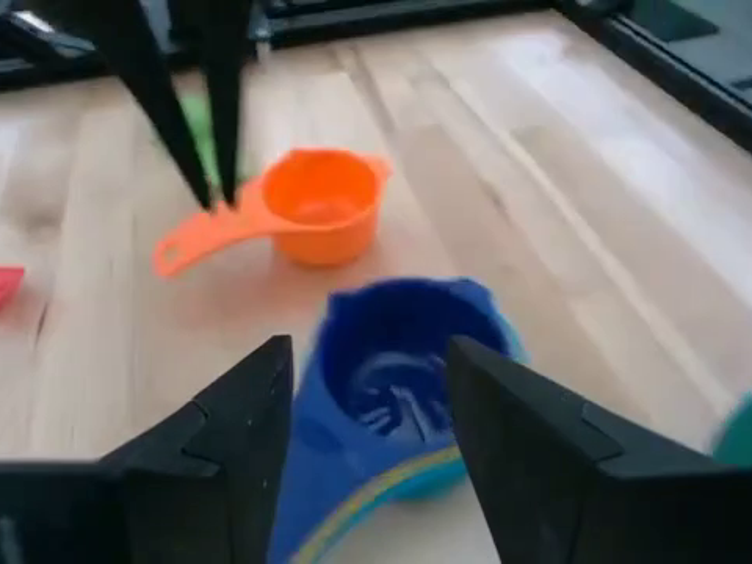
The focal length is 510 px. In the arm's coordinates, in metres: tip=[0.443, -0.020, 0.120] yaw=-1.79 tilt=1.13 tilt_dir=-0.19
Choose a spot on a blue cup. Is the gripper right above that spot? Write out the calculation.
Blue cup: pixel (375, 455)
Spot straight below the gripper: (369, 501)
Error right in the picture ≈ 0.003 m
Error up in the picture ≈ 0.015 m
Picture right, in the arm's axes = (cos(yaw), sin(yaw)) = (cos(-1.79), sin(-1.79)) = (-0.217, -0.976)
Picture up, in the arm's axes = (-sin(yaw), cos(yaw)) = (0.976, -0.217)
Move = error right · picture right + error up · picture up = 0.003 · (-0.217, -0.976) + 0.015 · (0.976, -0.217) = (0.014, -0.006) m
Target = tip + move = (0.443, -0.020) + (0.014, -0.006) = (0.457, -0.026) m
Distance to move = √(0.014² + (-0.006)²) = 0.015 m
Lined up (within 0.02 m)? 0.015 < 0.02, so yes
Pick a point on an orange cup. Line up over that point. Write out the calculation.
Orange cup: pixel (309, 204)
Spot straight below the gripper: (369, 501)
Error right in the picture ≈ -0.026 m
Error up in the picture ≈ 0.197 m
Picture right, in the arm's axes = (cos(yaw), sin(yaw)) = (cos(-1.79), sin(-1.79)) = (-0.217, -0.976)
Picture up, in the arm's axes = (-sin(yaw), cos(yaw)) = (0.976, -0.217)
Move = error right · picture right + error up · picture up = -0.026 · (-0.217, -0.976) + 0.197 · (0.976, -0.217) = (0.198, -0.017) m
Target = tip + move = (0.443, -0.020) + (0.198, -0.017) = (0.641, -0.037) m
Distance to move = √(0.198² + (-0.017)²) = 0.199 m
Lined up already (within 0.02 m)? 0.199 ≥ 0.02, so no
